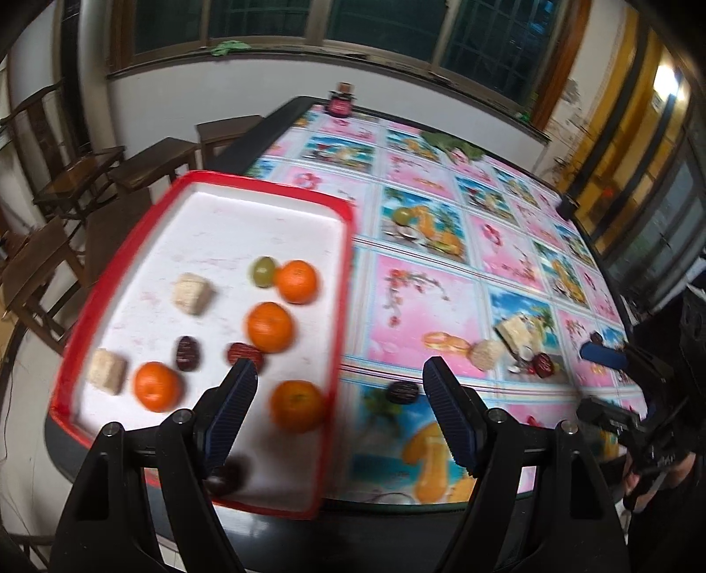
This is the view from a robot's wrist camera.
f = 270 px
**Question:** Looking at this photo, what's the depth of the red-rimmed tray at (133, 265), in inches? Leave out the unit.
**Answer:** 8.0

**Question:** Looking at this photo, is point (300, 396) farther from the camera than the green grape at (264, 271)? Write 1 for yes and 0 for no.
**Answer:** 0

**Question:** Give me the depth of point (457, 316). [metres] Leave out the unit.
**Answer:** 0.267

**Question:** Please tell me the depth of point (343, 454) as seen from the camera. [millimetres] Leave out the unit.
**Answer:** 168

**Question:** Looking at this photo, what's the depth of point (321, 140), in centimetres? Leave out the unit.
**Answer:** 46.3

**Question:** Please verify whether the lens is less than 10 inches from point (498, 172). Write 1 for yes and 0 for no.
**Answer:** 0

